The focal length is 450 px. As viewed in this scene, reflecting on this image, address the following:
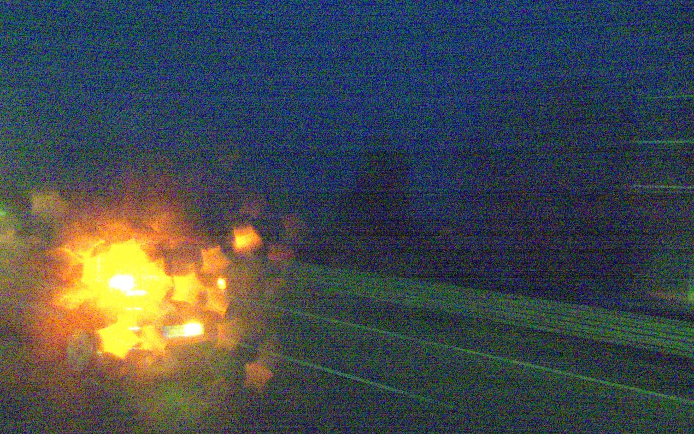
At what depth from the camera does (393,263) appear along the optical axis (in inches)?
903

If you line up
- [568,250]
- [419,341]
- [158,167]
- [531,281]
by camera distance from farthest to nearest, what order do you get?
[531,281] → [158,167] → [568,250] → [419,341]

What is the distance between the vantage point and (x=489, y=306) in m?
11.7

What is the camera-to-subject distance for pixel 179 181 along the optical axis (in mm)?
33300

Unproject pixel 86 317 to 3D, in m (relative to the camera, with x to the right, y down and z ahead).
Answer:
(-2.41, 0.89, 4.13)

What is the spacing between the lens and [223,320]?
12.0ft

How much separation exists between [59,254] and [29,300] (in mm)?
593

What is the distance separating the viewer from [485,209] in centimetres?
2299

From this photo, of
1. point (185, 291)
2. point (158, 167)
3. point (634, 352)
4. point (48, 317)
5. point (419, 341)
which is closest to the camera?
point (185, 291)

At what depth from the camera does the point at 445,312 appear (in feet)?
40.7

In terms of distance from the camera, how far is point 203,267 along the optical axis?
3761 mm

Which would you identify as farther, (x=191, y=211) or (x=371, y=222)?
(x=191, y=211)

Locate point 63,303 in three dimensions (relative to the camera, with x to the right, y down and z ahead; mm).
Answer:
(-2782, 818, 4373)

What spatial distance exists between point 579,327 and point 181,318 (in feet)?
32.8

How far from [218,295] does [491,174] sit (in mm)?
25287

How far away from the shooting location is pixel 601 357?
10308 millimetres

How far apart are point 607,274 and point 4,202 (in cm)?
3639

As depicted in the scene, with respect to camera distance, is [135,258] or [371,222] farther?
[371,222]

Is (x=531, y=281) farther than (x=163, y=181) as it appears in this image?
Yes

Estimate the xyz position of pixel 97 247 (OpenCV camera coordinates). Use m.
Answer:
(-2.49, 0.29, 4.47)

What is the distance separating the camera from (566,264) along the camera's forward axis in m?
26.2

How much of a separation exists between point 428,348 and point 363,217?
1838 cm

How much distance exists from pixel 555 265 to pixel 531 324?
16.7 meters
